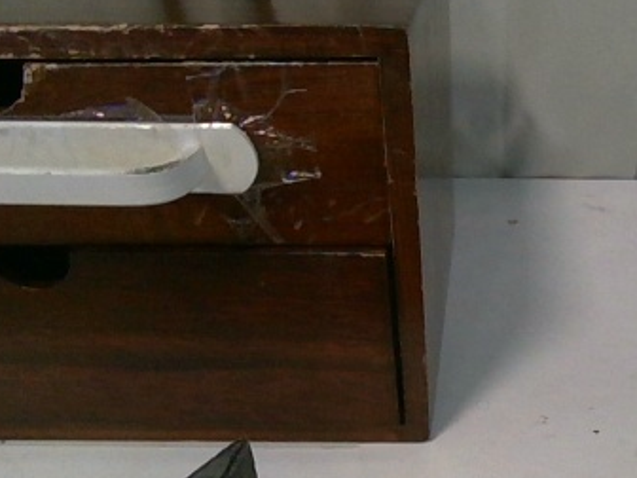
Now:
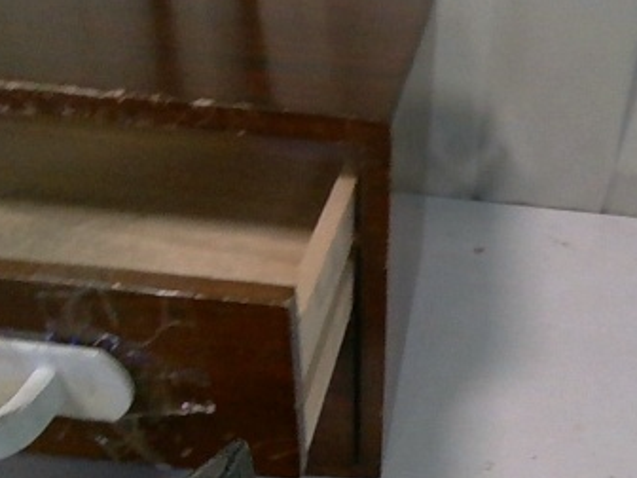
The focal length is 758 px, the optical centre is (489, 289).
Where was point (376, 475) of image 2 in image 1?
[425, 437]
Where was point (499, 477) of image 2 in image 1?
[556, 429]
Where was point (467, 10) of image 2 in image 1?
out of view
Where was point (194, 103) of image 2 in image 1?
[200, 27]
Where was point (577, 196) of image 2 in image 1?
[609, 160]
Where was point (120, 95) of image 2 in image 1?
[125, 28]
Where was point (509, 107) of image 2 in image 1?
[530, 72]
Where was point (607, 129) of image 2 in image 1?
[634, 85]
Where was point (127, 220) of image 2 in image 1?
hidden
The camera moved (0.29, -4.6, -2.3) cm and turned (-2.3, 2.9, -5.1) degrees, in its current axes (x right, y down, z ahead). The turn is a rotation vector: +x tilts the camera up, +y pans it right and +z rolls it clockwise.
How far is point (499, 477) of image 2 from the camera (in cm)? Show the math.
Match in image 1: (556, 429)
Lens distortion: small
Without the rotation = (556, 429) rotated by (2.3, -2.9, 5.1) degrees = (506, 401)
Disparity in y = 401 − 477 = -76 px
Pixels from centre = 401 − 289 = 112 px
Depth = (focal length × move down − pixels from centre × move ahead) ÷ disparity = (758 × (-4.6) − 112 × (-2.3)) ÷ (-76) = (-3486.8 − (-257.6)) ÷ (-76) = -3229.2 ÷ (-76) = 42.5 cm
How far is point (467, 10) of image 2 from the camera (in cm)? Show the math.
Match in image 1: out of view, so can't triangulate
Depth ≈ 58.3 cm
